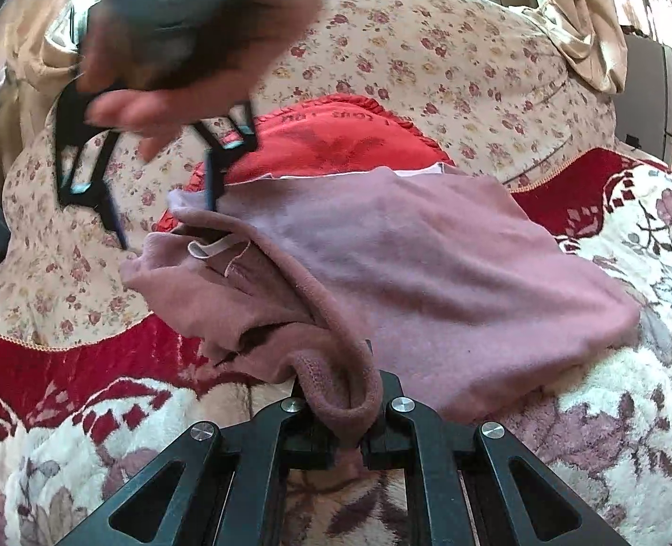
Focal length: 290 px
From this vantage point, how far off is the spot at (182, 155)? The range from the camera to the spot at (182, 155) is 38 cm.
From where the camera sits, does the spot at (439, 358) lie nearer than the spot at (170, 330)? yes
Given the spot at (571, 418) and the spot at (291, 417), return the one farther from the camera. Ranking the spot at (571, 418) and the spot at (291, 417) by depth, the farther comes out as the spot at (571, 418).
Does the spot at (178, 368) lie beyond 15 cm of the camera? yes
